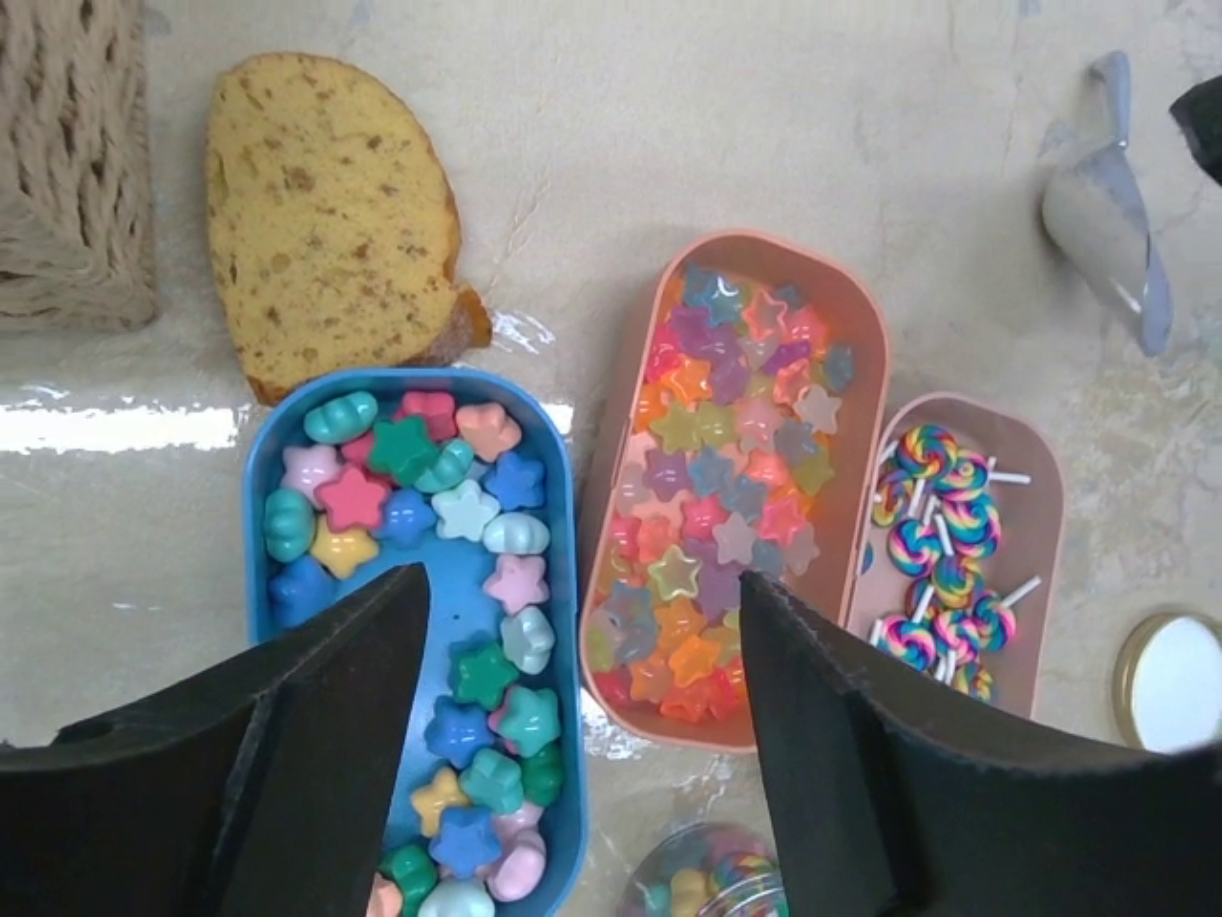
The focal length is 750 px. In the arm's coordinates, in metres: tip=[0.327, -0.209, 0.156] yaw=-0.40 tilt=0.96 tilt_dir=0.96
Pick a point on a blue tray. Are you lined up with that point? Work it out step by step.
Blue tray: pixel (464, 616)
Where the gripper would land, going straight down: (494, 562)
Error right in the picture ~ -0.009 m
Error up in the picture ~ -0.020 m
Picture right, in the arm's axes = (cos(yaw), sin(yaw)) = (cos(-0.40), sin(-0.40)) = (0.921, -0.389)
Picture up, in the arm's axes = (-sin(yaw), cos(yaw)) = (0.389, 0.921)
Move = error right * picture right + error up * picture up = -0.009 * (0.921, -0.389) + (-0.020) * (0.389, 0.921) = (-0.016, -0.015) m
New position = tip + move = (0.327, -0.209) + (-0.016, -0.015) = (0.311, -0.224) m
Length of the move = sqrt((-0.016)**2 + (-0.015)**2) = 0.022 m
Lined up (within 0.02 m)? 0.022 >= 0.02, so no
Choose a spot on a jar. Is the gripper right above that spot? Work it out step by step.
Jar: pixel (715, 868)
Where the gripper would land, going straight down: (494, 562)
Error right in the picture ~ 0.089 m
Error up in the picture ~ -0.120 m
Picture right, in the arm's axes = (cos(yaw), sin(yaw)) = (cos(-0.40), sin(-0.40)) = (0.921, -0.389)
Picture up, in the arm's axes = (-sin(yaw), cos(yaw)) = (0.389, 0.921)
Move = error right * picture right + error up * picture up = 0.089 * (0.921, -0.389) + (-0.120) * (0.389, 0.921) = (0.035, -0.145) m
New position = tip + move = (0.327, -0.209) + (0.035, -0.145) = (0.362, -0.354) m
Length of the move = sqrt(0.035**2 + (-0.145)**2) = 0.149 m
Lined up (within 0.02 m)? 0.149 >= 0.02, so no
